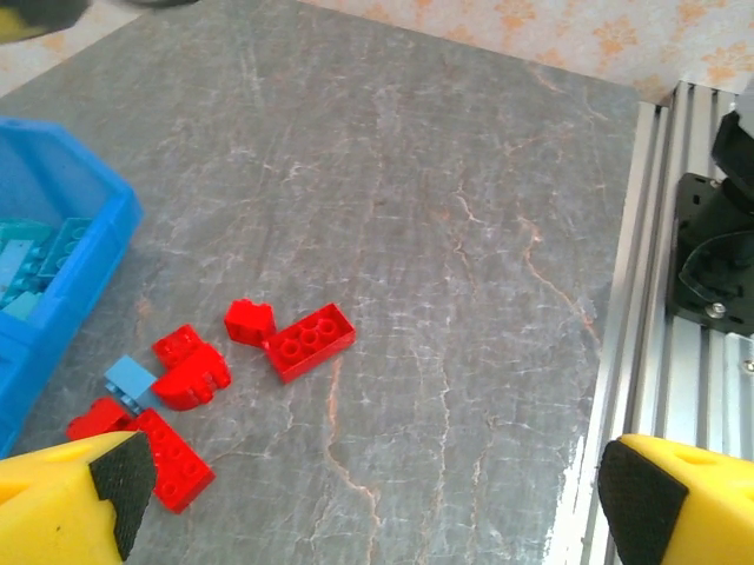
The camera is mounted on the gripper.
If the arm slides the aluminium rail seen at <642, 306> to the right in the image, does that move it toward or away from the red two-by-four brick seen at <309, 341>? away from
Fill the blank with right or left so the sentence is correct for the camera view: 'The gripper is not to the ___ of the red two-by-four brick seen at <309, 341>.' left
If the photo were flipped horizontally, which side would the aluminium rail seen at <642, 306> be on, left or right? left
